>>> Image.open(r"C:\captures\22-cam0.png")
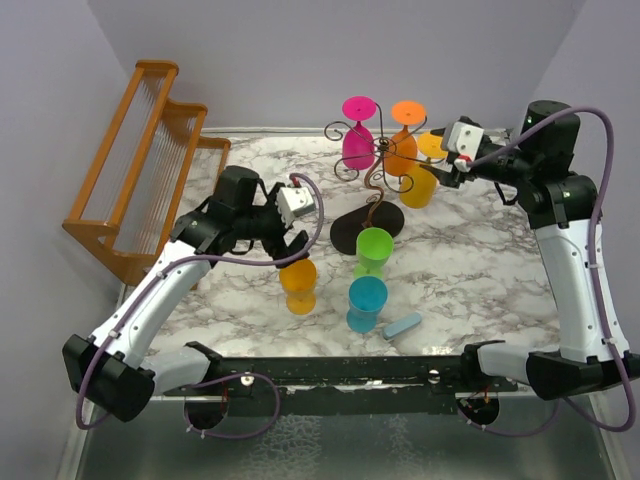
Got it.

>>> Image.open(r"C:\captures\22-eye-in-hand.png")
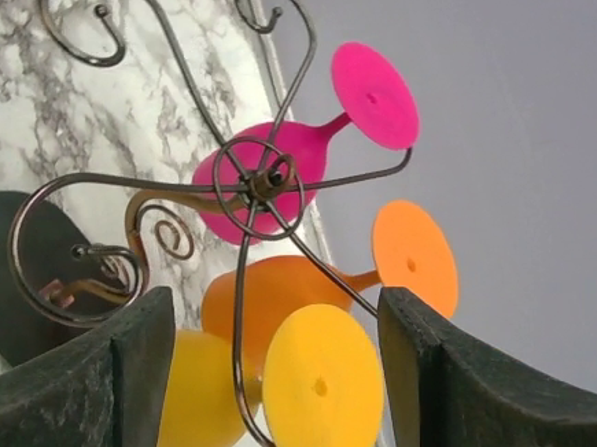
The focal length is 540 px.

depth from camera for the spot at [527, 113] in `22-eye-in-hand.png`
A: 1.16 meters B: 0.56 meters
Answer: B
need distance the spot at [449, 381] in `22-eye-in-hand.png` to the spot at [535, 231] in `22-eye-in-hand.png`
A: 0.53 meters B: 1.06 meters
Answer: A
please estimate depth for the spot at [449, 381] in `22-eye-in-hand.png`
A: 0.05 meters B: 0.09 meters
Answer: B
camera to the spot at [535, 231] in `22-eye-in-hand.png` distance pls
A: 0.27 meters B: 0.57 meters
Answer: B
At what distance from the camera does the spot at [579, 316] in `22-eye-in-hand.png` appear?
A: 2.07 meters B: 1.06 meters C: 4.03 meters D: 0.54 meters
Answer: D
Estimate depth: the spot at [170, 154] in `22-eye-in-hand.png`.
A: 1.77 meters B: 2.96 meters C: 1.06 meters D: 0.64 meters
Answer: D
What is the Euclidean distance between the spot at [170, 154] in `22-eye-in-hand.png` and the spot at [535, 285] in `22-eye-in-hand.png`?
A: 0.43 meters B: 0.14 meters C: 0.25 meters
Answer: A
